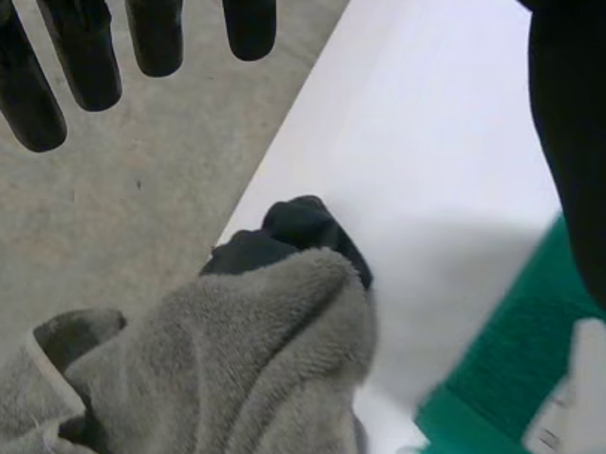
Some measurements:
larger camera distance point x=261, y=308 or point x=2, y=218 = point x=2, y=218
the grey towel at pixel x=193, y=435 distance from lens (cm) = 27
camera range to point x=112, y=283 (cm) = 60
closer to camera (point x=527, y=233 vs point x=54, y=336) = point x=527, y=233
